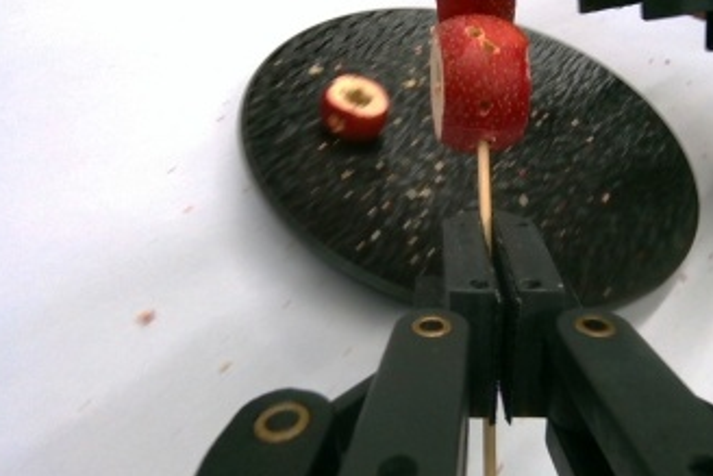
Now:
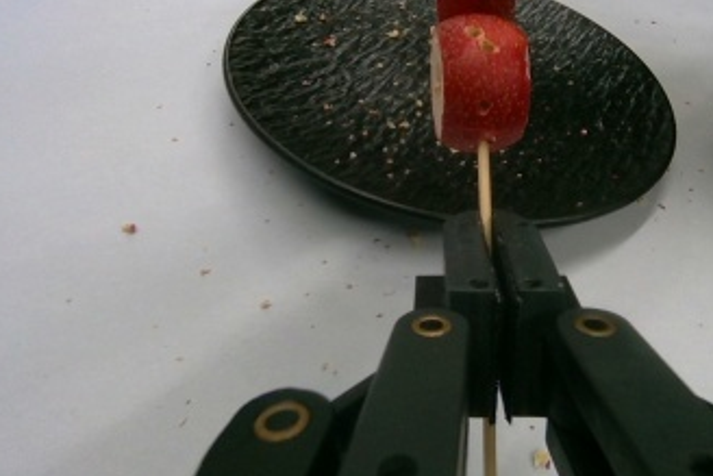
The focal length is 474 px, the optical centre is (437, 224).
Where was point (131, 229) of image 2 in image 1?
[146, 317]
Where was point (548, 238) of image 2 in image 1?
hidden
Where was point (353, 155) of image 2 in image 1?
[375, 236]
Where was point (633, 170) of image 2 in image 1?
[658, 247]
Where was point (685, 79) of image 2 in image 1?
[701, 127]
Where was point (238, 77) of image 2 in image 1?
[255, 146]
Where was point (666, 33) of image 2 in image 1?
[680, 74]
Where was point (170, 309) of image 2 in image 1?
[189, 412]
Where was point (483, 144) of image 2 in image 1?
on the gripper
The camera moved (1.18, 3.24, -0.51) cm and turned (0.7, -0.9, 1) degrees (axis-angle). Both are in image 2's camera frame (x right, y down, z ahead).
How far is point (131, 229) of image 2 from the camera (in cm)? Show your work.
Match in image 1: (146, 317)
Lens distortion: small
Without the rotation = (146, 317) rotated by (-0.7, 0.9, -1) degrees = (157, 327)
Parallax in y = 327 - 229 = 98 px
Pixels from centre = 327 - 224 = 103 px
Depth = (focal length * move down - pixels from centre * move ahead) / parallax = (474 * 3.24 - 103 * (-0.51)) / 98 = (1535.76 - (-52.53)) / 98 = 1588.29 / 98 = 16.2 cm
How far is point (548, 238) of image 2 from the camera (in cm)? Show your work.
Match in image 1: hidden, so can't triangulate
Depth by eye ≈ 18.9 cm
